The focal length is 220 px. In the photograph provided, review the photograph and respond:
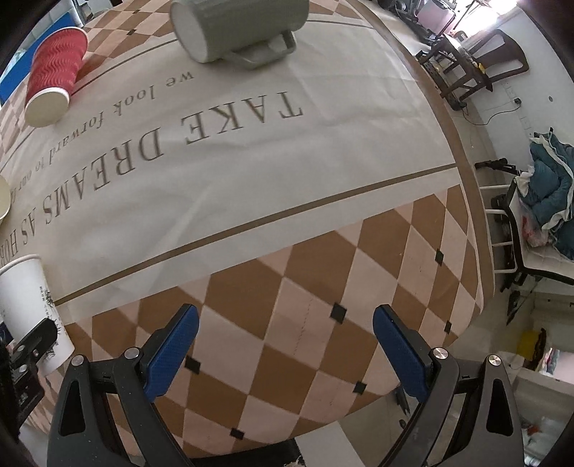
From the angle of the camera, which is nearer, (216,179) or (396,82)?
(216,179)

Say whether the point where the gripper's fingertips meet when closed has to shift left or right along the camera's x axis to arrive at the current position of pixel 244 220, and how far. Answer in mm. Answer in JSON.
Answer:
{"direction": "left", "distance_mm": 29}

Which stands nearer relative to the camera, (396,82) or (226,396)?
(226,396)

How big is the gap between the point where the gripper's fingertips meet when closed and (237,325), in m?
0.05

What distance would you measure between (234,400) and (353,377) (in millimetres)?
106

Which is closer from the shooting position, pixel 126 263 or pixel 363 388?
pixel 126 263

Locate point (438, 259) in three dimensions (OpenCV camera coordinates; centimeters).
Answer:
(15.4, 1.6, 18.4)

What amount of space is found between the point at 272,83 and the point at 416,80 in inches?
7.79

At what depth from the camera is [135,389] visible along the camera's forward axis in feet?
0.15

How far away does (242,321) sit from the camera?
0.15 meters

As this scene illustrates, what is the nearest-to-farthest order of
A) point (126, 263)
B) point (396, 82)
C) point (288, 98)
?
1. point (126, 263)
2. point (288, 98)
3. point (396, 82)

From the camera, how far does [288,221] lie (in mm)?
159

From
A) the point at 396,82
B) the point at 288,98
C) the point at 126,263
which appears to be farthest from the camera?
the point at 396,82

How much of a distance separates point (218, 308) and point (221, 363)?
4.7 cm

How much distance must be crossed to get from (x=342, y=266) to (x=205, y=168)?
0.13m

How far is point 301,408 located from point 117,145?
11.08 inches

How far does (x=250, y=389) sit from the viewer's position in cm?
15.2

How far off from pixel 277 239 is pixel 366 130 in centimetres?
12.7

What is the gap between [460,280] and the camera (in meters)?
0.19

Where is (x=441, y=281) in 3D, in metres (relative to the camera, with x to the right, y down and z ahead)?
(0.161, 0.039, 0.185)

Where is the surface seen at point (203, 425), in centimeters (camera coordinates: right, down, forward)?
(-7.5, 16.7, 14.3)

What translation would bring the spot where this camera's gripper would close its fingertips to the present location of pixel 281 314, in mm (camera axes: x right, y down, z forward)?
(-4, 15, 28)

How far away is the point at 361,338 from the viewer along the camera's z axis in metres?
0.17

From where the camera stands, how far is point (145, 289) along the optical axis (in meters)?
0.14

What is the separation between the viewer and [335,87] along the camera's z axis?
168 millimetres

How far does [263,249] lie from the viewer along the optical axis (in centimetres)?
15.6

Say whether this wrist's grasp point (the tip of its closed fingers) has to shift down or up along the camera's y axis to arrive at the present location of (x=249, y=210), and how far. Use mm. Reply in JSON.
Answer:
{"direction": "up", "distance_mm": 60}
